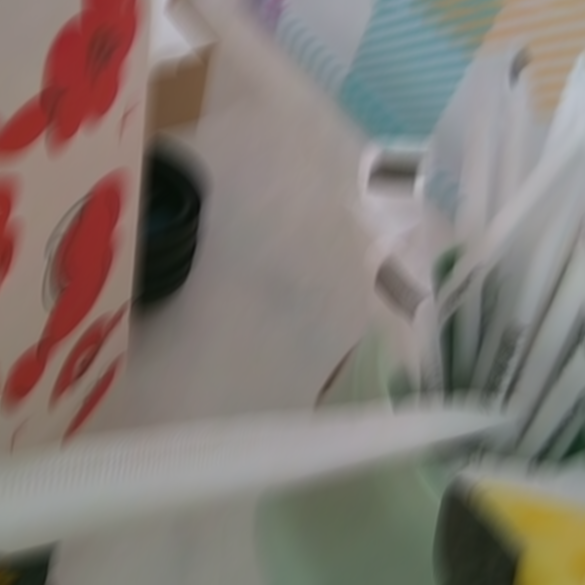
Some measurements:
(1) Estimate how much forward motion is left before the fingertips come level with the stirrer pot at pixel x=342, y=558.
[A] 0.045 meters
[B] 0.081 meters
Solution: B
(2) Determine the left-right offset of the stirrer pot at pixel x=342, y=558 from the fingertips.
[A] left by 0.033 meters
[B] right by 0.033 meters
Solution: B
